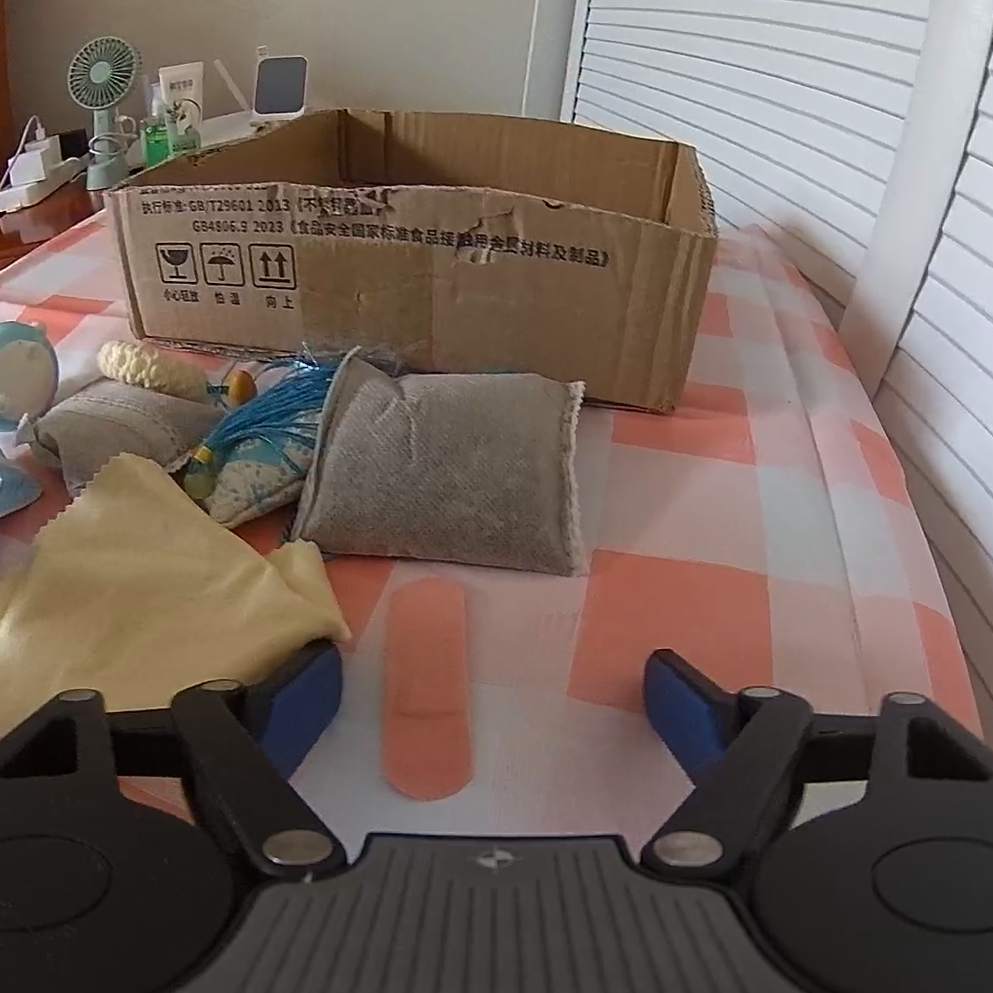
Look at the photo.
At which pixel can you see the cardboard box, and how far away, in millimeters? column 429, row 286, 236 millimeters
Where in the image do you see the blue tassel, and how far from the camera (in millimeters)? column 269, row 419, 204 millimeters
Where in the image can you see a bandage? column 426, row 685
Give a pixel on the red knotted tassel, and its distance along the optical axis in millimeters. red knotted tassel not found
